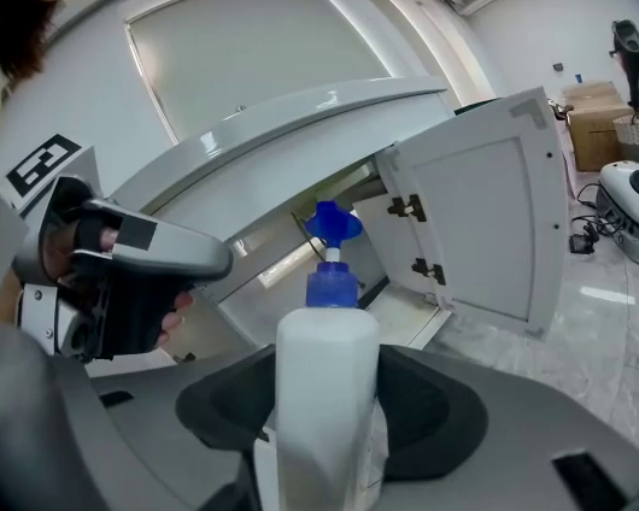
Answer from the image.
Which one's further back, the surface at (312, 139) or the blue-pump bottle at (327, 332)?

the surface at (312, 139)

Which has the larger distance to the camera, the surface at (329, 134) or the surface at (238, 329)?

the surface at (238, 329)

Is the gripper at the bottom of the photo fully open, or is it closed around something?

Closed around a bottle.

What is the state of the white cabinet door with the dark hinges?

The white cabinet door is open.

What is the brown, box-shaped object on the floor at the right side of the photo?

It is a cardboard box.

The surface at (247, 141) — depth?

21.4 centimeters

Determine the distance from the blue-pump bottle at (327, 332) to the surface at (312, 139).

29.0 centimeters

